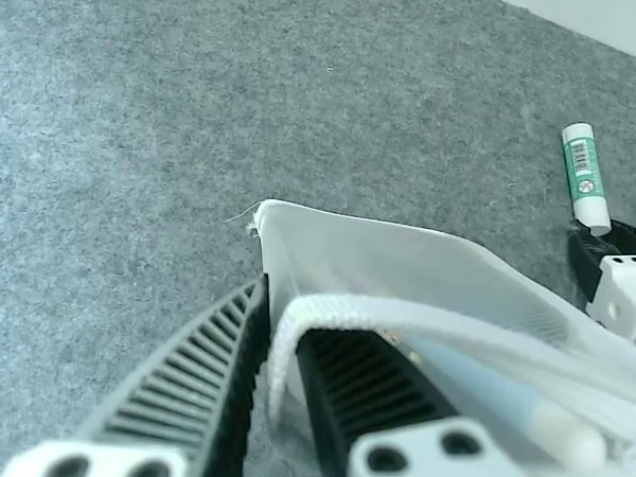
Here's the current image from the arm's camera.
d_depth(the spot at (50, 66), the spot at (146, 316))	6.4 centimeters.
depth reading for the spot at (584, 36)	46.2 centimeters.
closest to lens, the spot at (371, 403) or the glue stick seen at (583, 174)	The spot at (371, 403).
